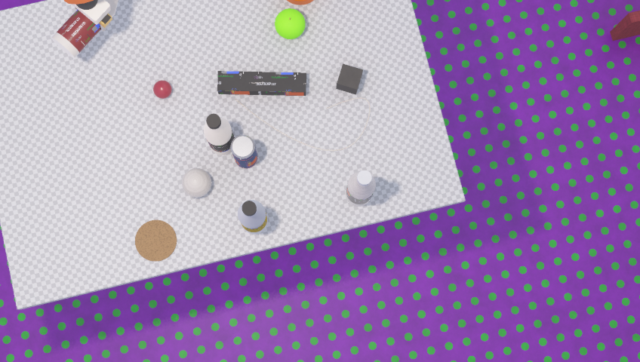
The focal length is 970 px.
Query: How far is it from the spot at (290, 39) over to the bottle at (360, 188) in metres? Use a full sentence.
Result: The direct distance between the spot at (290, 39) and the bottle at (360, 188) works out to 0.45 m.
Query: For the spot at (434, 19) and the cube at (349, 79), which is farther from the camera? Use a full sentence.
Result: Of the spot at (434, 19) and the cube at (349, 79), the camera is farther from the spot at (434, 19).
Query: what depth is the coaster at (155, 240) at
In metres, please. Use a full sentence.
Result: The camera sees the coaster at (155, 240) at a depth of 2.20 m.
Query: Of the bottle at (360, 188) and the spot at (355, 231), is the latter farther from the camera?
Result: yes
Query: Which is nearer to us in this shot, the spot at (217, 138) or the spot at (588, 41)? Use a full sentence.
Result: Between the spot at (217, 138) and the spot at (588, 41), the lens is nearest to the spot at (217, 138).
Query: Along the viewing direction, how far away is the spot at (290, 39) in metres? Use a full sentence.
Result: By my estimate, the spot at (290, 39) is 2.28 m from the camera.
